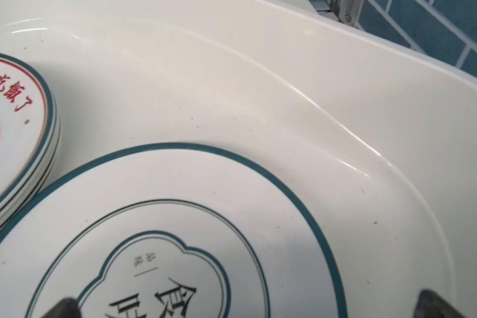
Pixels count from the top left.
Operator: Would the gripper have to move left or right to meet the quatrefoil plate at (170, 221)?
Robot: Left.
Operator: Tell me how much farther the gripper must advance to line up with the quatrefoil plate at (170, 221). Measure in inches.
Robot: 3.7 in.
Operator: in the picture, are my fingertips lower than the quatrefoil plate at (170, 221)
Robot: Yes.
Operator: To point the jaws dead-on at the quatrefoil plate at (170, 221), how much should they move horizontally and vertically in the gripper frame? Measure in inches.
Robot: 1.7 in to the left and 2.3 in down.
